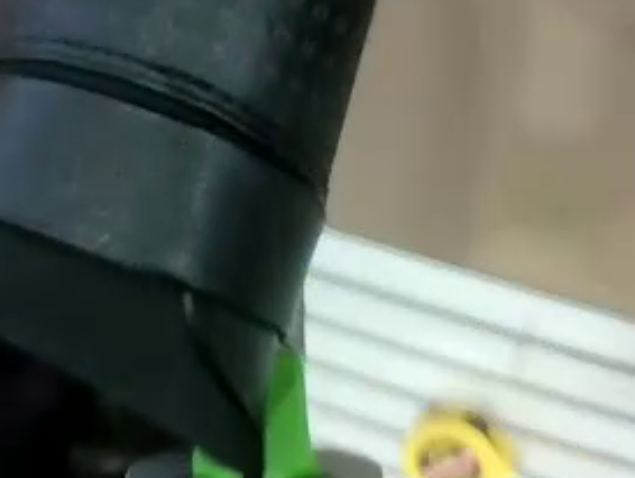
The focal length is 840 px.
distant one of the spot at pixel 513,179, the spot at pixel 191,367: spot at pixel 513,179
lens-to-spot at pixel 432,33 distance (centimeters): 26.8
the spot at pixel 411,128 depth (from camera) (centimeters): 28.5
